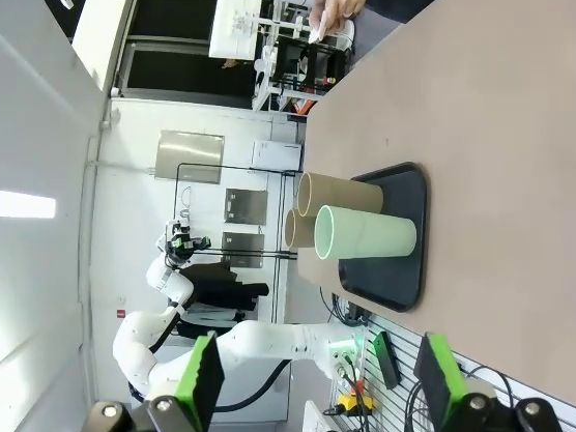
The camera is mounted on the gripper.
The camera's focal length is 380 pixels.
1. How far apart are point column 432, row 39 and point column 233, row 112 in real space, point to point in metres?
Around 4.27 m.
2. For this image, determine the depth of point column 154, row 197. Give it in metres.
Around 4.37 m.
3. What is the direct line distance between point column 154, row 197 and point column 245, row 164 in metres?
Around 1.20 m.
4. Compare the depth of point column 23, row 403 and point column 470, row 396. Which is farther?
Point column 23, row 403.
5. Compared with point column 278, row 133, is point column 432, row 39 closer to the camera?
Yes.
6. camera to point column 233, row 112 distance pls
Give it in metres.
Around 4.62 m.
